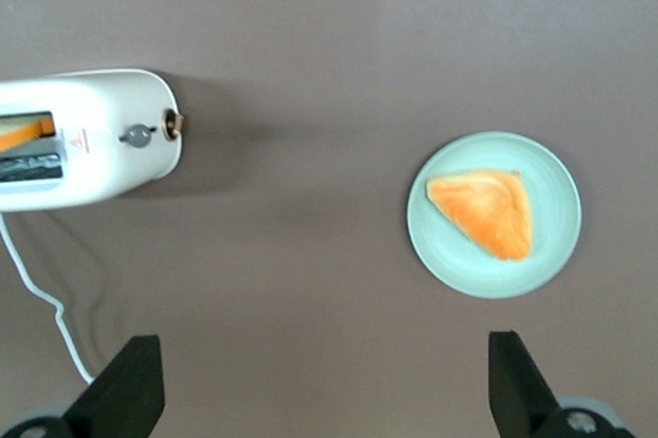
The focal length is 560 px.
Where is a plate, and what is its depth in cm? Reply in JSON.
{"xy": [447, 252], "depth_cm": 66.8}
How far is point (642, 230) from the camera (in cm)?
65.4
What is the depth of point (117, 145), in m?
0.539
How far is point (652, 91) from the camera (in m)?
0.629
